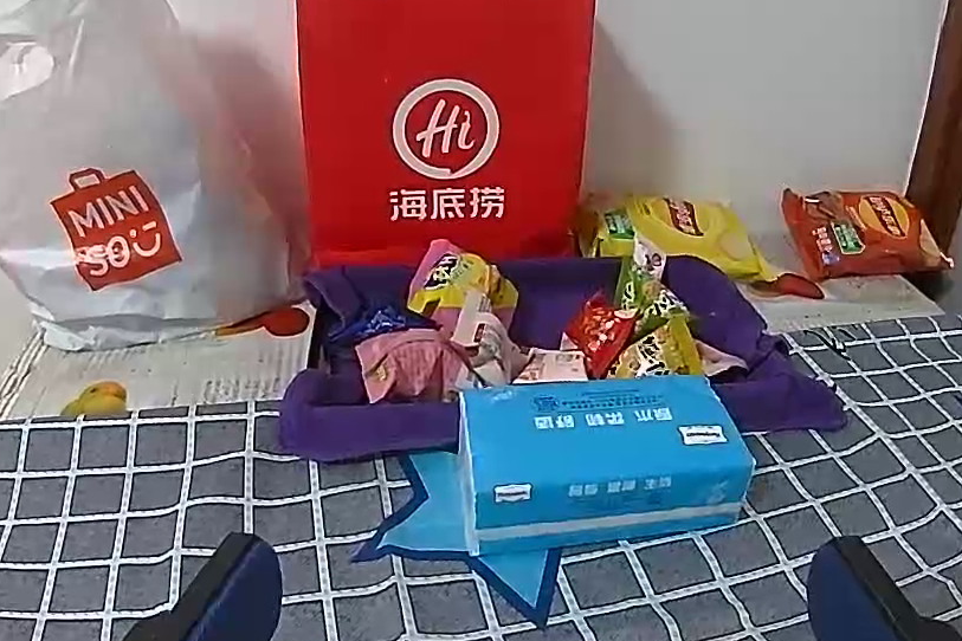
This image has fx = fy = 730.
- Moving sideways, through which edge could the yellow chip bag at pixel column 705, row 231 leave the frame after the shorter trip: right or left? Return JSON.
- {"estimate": "right"}
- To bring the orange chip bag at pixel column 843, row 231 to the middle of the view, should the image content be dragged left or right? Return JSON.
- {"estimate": "left"}
